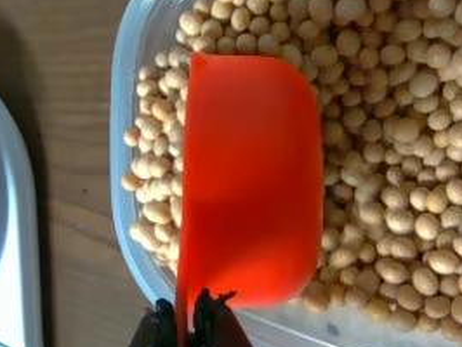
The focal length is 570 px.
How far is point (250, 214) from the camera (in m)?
0.12
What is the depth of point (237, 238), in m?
0.11
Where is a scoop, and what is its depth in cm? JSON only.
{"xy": [252, 198], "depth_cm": 11.6}
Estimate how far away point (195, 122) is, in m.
0.12
